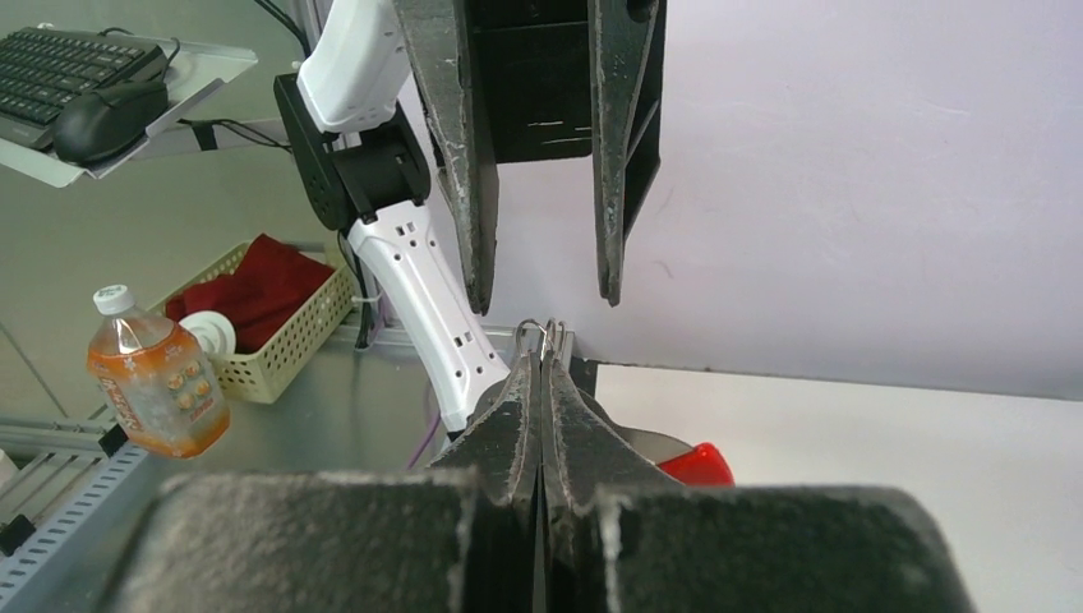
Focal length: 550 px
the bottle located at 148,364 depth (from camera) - 540 millimeters
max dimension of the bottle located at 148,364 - 198 millimeters
